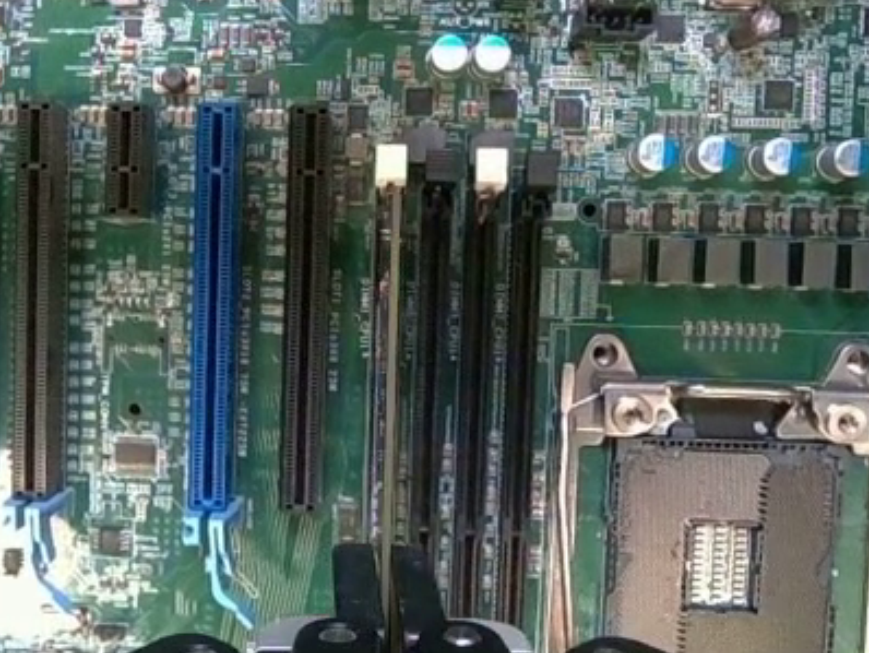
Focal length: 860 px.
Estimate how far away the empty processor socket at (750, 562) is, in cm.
19.2
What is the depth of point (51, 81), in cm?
19.9
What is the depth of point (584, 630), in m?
0.195
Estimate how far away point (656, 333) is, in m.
0.193
